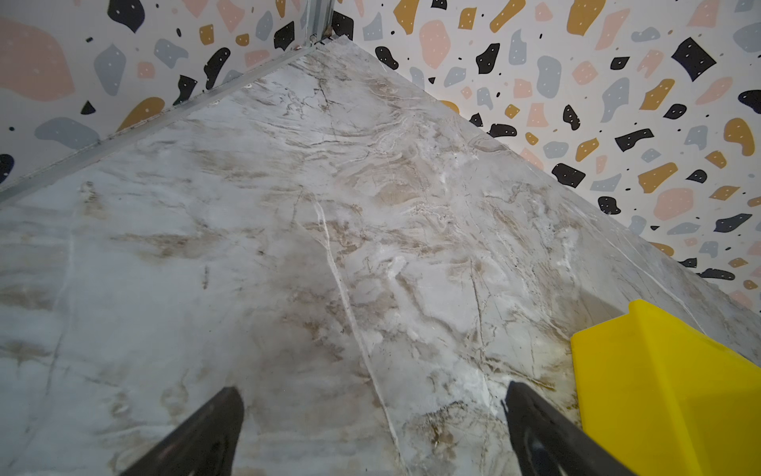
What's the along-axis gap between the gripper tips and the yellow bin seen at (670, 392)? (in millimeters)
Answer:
About 66 mm.
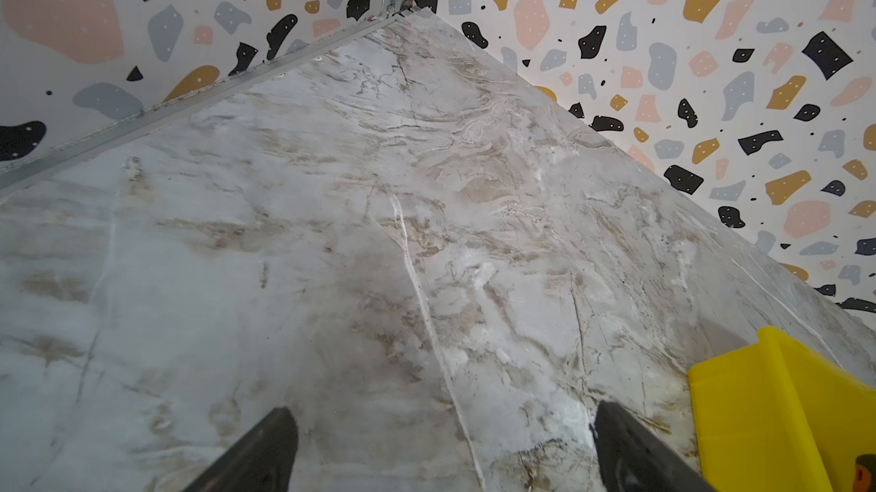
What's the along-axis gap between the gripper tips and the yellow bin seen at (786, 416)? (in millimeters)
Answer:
About 78 mm.
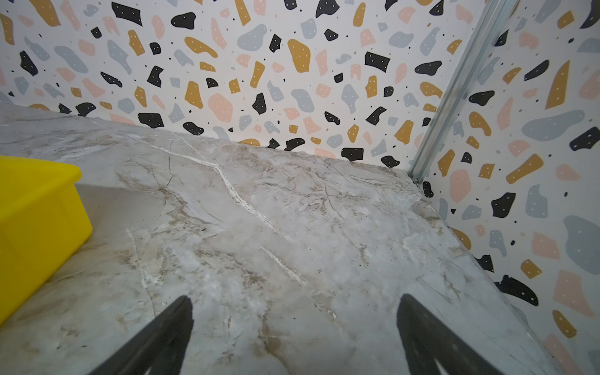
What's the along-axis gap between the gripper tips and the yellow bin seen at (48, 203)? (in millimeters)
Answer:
About 93 mm.
